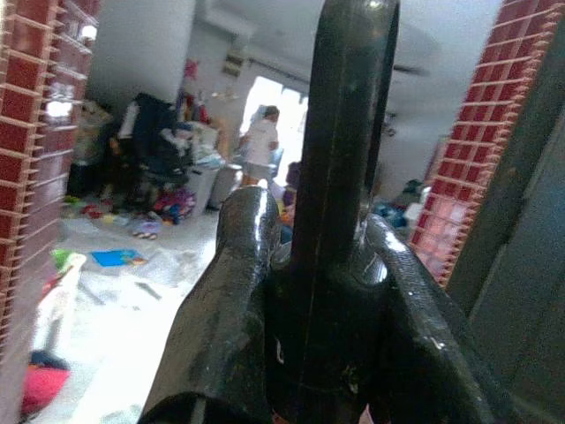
Of the surface at (490, 63) and the surface at (283, 302), nearest the camera position is the surface at (283, 302).
Of the surface at (523, 176) and the surface at (20, 300), nearest the camera position is the surface at (20, 300).
Of the surface at (451, 147) and the surface at (107, 405), nearest the camera position is the surface at (451, 147).
The surface at (64, 17) lies at roughly 51.3cm from the camera.
From the surface at (20, 300) to the surface at (451, 147) it is 94.6cm.
The distance from the surface at (490, 63) to the surface at (523, 176) is 26.0cm.
The Euclidean distance from the surface at (64, 17) to the surface at (107, 405) measures 110.5cm.
